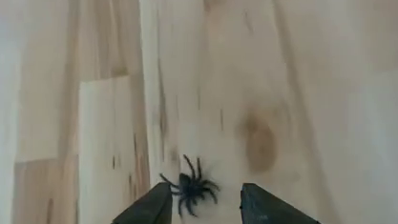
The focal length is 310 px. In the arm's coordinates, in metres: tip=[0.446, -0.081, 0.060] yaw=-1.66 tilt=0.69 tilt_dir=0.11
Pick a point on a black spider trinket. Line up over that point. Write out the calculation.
Black spider trinket: pixel (189, 186)
Spot straight below the gripper: (220, 217)
Offset right in the picture ~ -0.017 m
Offset up in the picture ~ 0.018 m
Picture right, in the arm's axes = (cos(yaw), sin(yaw)) = (cos(-1.66), sin(-1.66)) = (-0.089, -0.996)
Picture up, in the arm's axes = (-sin(yaw), cos(yaw)) = (0.996, -0.089)
Move = offset right * picture right + offset up * picture up = -0.017 * (-0.089, -0.996) + 0.018 * (0.996, -0.089) = (0.019, 0.015) m
Goal = tip + move = (0.446, -0.081) + (0.019, 0.015) = (0.465, -0.066) m
Distance to move = sqrt(0.019**2 + 0.015**2) = 0.024 m
Lined up already (within 0.02 m)? 0.024 >= 0.02, so no
